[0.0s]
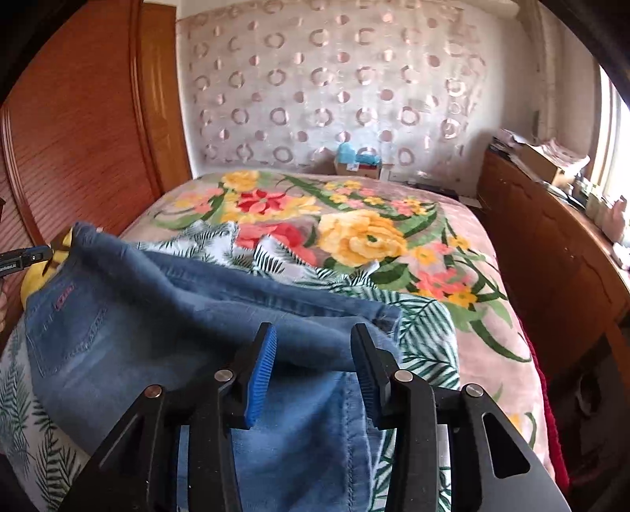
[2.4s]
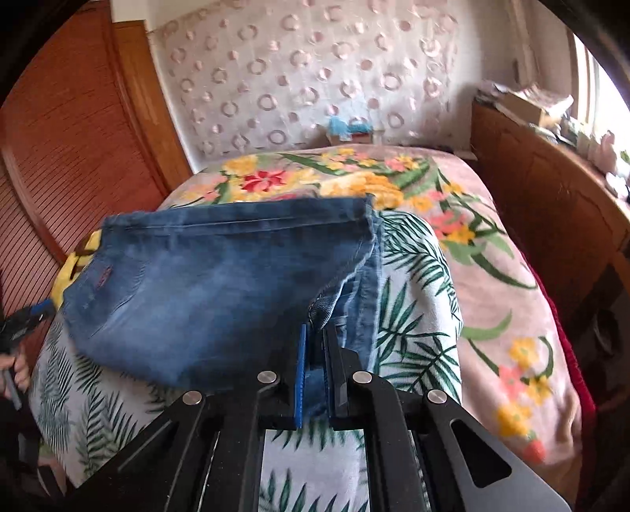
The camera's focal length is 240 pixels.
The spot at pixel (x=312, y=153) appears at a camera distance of 112 cm.
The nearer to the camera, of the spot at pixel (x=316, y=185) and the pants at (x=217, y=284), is the pants at (x=217, y=284).
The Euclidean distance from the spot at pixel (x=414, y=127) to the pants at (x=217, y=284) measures 180 cm.
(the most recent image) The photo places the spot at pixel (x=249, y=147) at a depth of 179 cm.
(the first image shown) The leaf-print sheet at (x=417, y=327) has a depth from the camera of 22 cm.
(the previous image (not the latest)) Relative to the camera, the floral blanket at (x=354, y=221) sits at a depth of 83 cm.
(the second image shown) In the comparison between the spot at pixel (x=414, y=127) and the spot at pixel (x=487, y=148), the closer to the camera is the spot at pixel (x=487, y=148).
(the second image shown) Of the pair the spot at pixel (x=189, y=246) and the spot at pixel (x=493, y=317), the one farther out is the spot at pixel (x=493, y=317).
